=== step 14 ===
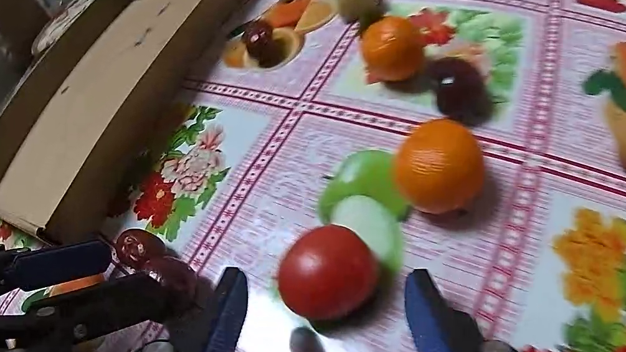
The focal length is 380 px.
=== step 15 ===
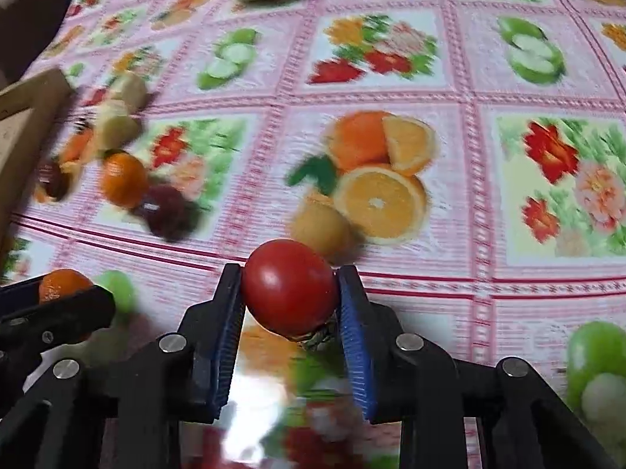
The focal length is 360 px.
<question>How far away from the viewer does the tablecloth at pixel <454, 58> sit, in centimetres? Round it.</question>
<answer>~23 cm</answer>
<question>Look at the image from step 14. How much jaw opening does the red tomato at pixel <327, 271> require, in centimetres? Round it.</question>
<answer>~3 cm</answer>
